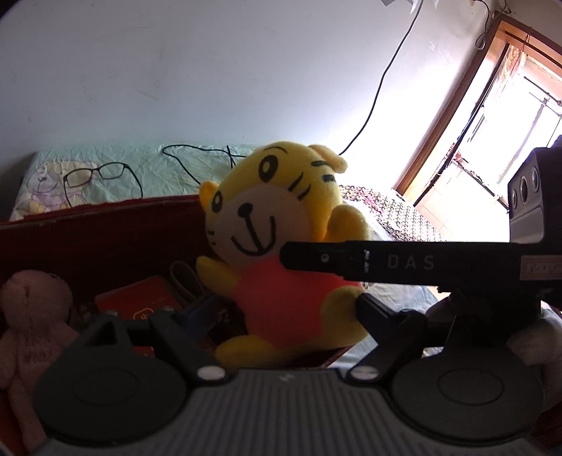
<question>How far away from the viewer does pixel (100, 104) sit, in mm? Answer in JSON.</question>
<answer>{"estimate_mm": 400}</answer>
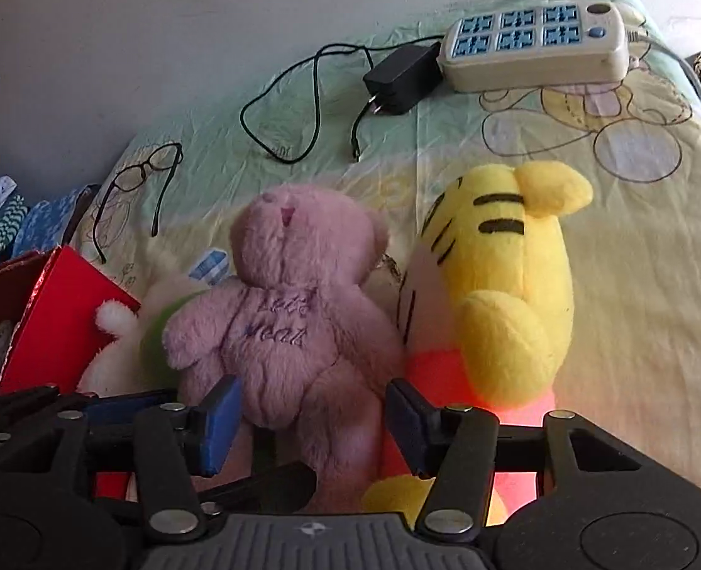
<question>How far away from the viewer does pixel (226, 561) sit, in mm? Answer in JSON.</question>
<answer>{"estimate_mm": 49}</answer>
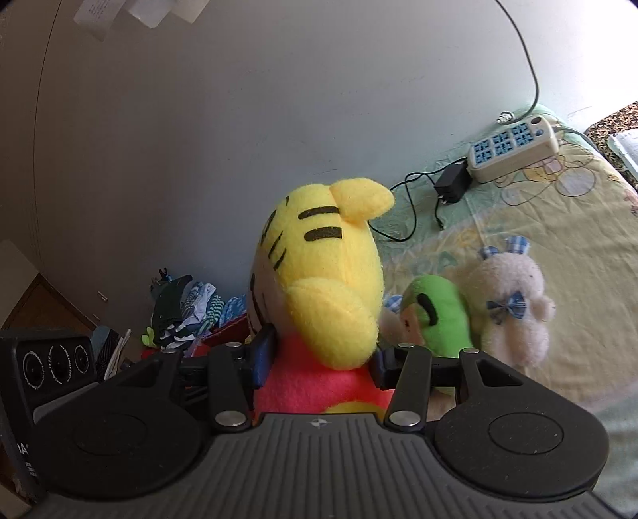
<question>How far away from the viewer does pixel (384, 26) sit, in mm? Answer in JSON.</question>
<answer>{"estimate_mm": 440}</answer>
